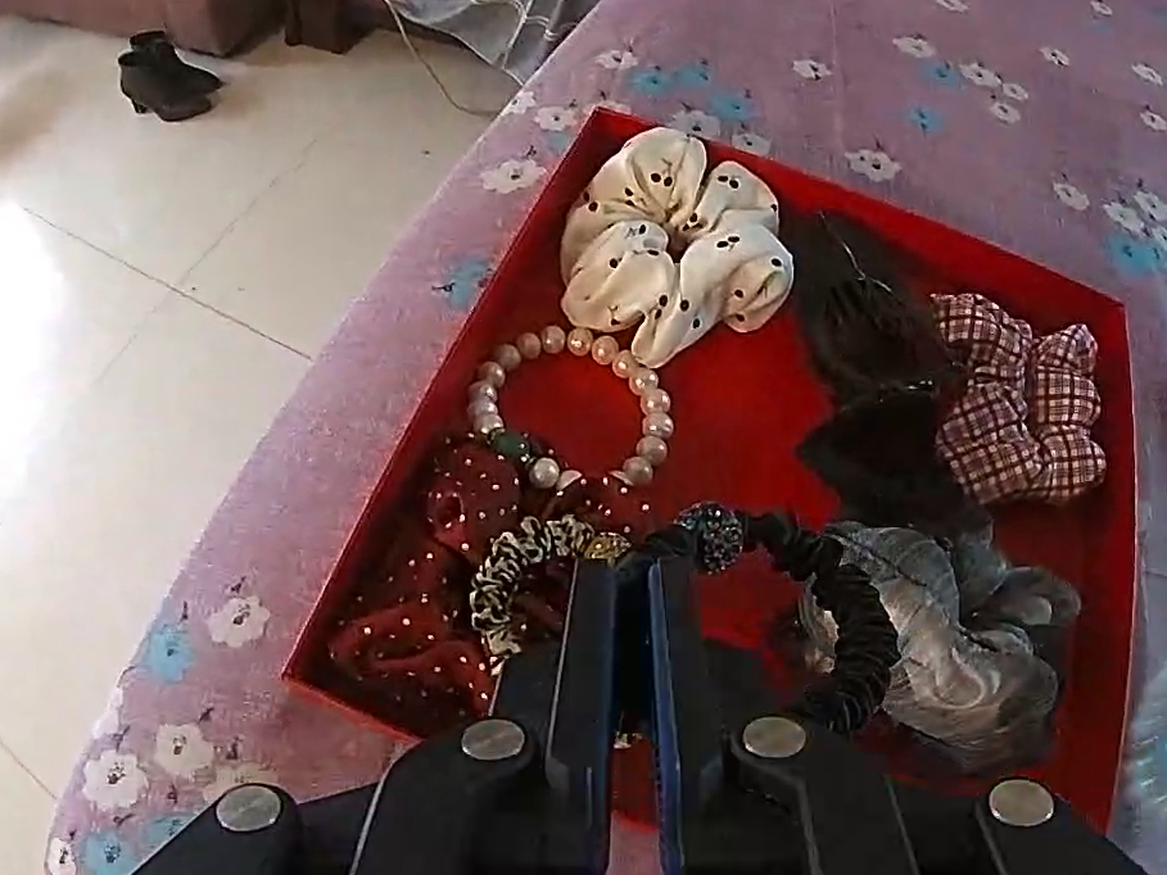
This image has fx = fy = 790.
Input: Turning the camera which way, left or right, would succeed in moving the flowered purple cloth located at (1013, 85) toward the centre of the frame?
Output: right
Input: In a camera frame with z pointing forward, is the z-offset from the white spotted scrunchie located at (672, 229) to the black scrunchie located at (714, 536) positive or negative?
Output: negative
